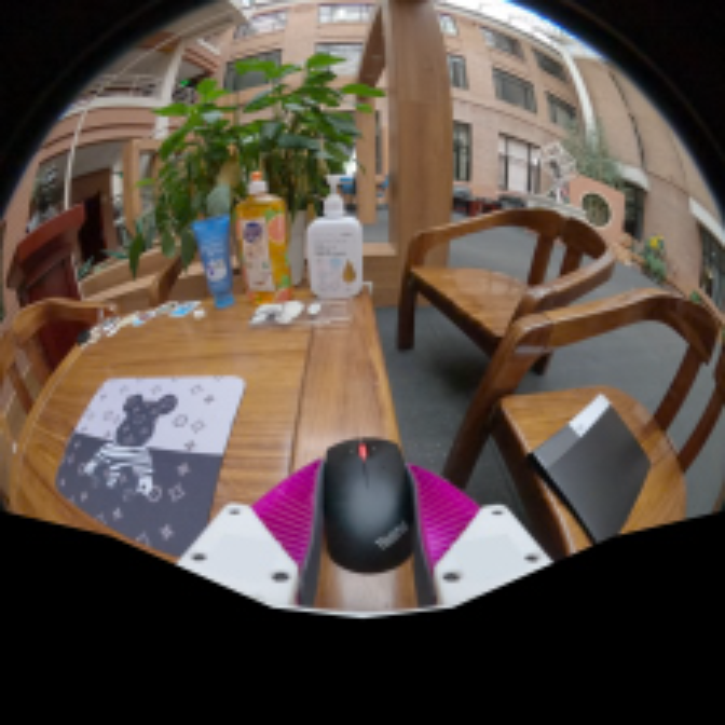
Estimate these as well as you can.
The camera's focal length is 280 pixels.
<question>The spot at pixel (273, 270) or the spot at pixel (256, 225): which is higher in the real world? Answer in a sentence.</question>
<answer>It's the spot at pixel (256, 225).</answer>
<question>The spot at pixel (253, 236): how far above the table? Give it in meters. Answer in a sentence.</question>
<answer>It's 0.118 meters up.</answer>
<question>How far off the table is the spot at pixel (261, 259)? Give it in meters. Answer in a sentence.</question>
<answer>Its height is 0.080 meters.</answer>
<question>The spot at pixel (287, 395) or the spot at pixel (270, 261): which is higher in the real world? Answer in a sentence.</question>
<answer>The spot at pixel (270, 261) is higher.</answer>
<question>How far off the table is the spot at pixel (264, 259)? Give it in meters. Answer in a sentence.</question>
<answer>It's 0.079 meters up.</answer>
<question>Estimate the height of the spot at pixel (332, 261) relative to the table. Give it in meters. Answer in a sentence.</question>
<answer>Its height is 0.064 meters.</answer>
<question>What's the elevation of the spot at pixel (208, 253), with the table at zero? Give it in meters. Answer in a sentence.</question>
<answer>It's 0.101 meters up.</answer>
